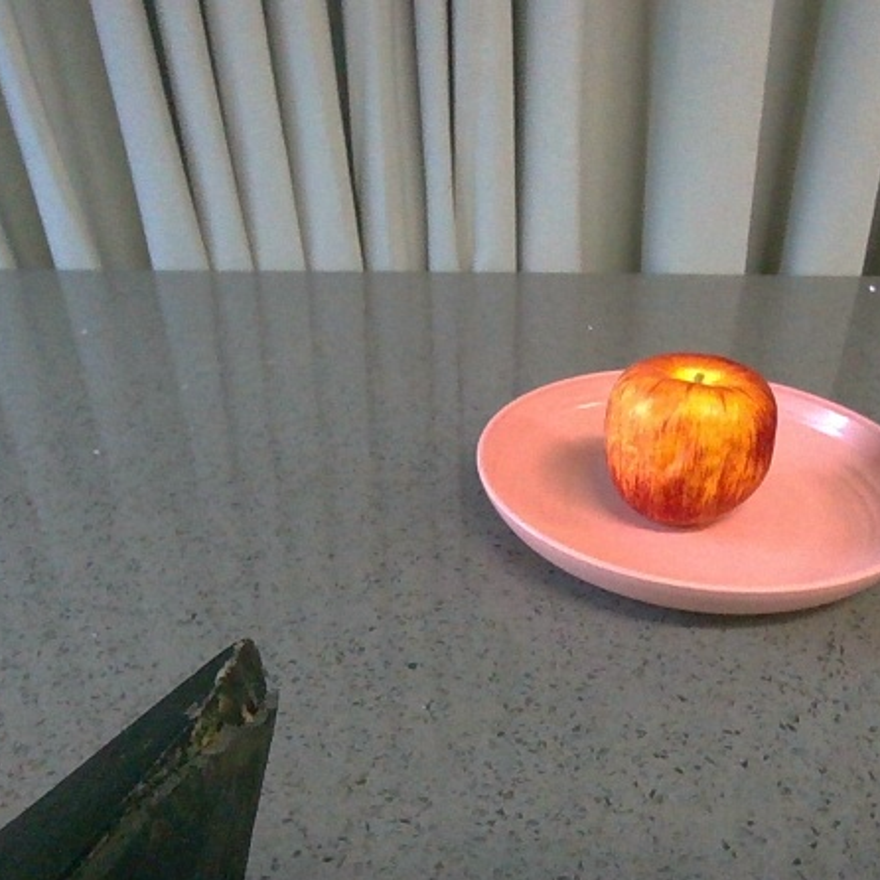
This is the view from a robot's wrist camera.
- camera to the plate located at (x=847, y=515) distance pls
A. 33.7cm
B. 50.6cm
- A
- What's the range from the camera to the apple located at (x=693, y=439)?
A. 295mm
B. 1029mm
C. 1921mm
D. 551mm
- A
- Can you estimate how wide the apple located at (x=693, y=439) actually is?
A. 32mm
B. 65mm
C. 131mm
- B
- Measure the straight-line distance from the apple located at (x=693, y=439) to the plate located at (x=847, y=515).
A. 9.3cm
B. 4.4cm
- A
